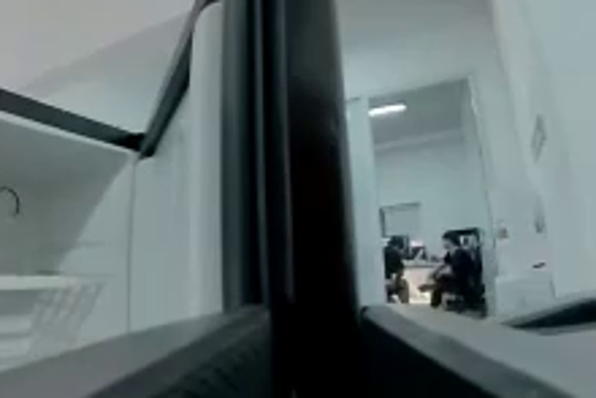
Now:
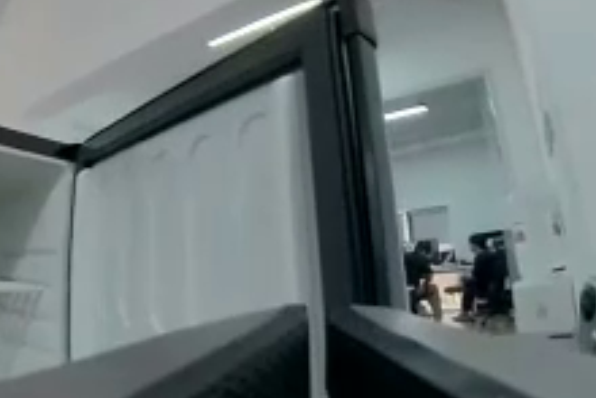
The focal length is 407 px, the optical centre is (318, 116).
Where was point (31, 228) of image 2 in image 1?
[84, 220]
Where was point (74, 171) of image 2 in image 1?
[135, 160]
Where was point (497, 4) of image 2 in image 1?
[484, 9]
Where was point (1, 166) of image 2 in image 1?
[51, 152]
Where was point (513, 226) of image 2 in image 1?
[495, 223]
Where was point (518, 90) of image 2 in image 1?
[500, 94]
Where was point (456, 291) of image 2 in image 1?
[427, 286]
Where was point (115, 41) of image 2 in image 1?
[107, 27]
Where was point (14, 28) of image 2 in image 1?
out of view
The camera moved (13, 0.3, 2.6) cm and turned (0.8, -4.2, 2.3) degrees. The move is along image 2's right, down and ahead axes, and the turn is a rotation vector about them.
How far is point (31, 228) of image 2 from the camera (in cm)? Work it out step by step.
In image 1: (84, 220)
Lens distortion: too large to triangulate
Depth by eye ≈ 50.4 cm
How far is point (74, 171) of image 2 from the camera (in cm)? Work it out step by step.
In image 1: (135, 160)
Lens distortion: too large to triangulate
Depth by eye ≈ 50.2 cm
